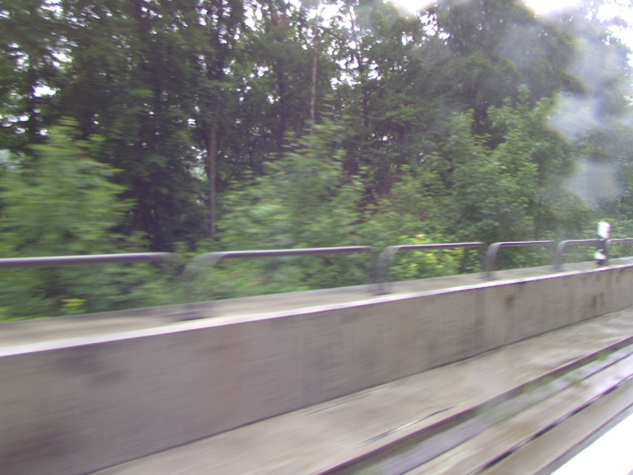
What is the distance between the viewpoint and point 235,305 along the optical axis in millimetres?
7965

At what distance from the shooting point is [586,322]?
25.2 ft

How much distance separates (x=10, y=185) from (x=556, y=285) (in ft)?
26.6

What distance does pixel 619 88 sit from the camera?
37.9m

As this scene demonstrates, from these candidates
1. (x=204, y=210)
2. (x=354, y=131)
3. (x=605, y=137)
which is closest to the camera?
(x=204, y=210)

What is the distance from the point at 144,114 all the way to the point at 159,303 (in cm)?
984

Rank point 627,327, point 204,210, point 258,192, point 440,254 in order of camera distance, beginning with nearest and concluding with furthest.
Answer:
point 627,327 → point 258,192 → point 440,254 → point 204,210

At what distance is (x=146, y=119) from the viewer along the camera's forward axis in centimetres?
1832

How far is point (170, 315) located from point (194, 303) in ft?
1.63

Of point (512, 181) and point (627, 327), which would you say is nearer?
point (627, 327)

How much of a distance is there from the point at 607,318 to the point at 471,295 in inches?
143

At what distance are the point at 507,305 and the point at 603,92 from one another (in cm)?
3427

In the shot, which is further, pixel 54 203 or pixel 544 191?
pixel 544 191

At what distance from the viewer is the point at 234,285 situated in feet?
27.5

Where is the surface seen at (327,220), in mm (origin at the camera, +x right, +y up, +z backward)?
(208, 340, -10879)

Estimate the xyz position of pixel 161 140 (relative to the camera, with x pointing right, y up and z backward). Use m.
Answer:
(-5.34, 3.20, -17.68)

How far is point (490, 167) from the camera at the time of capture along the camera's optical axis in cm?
1538

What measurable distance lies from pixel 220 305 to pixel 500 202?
30.6ft

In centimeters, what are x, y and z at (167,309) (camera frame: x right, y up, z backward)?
(-271, -125, -938)

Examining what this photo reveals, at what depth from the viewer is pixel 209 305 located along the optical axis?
9.72m

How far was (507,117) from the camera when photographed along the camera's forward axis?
19309mm

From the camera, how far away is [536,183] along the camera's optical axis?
1749cm

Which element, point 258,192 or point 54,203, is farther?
point 258,192
